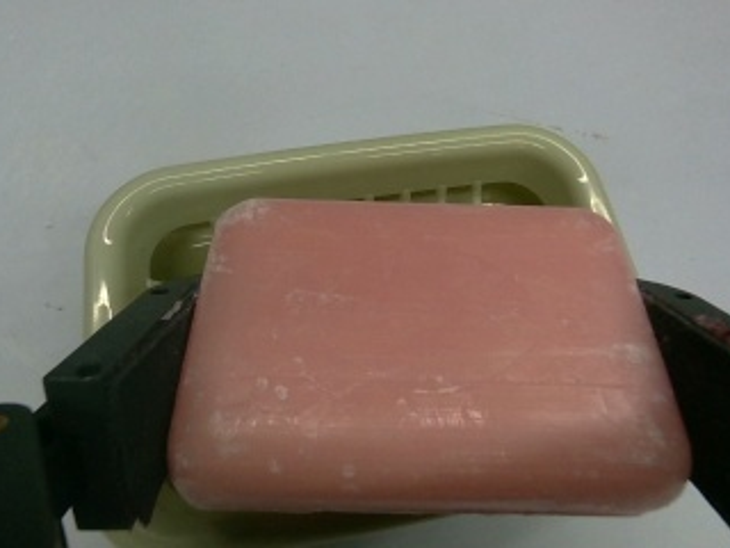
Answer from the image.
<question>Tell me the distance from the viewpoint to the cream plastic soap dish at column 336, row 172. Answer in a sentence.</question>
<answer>The camera is separated from the cream plastic soap dish at column 336, row 172 by 4.7 in.</answer>
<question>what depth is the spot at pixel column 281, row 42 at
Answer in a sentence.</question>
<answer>The camera's distance to the spot at pixel column 281, row 42 comes out to 6.8 in.</answer>
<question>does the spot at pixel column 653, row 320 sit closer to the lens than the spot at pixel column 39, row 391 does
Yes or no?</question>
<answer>Yes</answer>
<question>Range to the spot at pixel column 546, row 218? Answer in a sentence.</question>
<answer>The z-distance from the camera to the spot at pixel column 546, row 218 is 3.4 in.</answer>
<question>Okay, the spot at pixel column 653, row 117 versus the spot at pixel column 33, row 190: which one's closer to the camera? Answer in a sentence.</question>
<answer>In this photo, of the spot at pixel column 653, row 117 and the spot at pixel column 33, row 190, the one closer to the camera is the spot at pixel column 33, row 190.</answer>
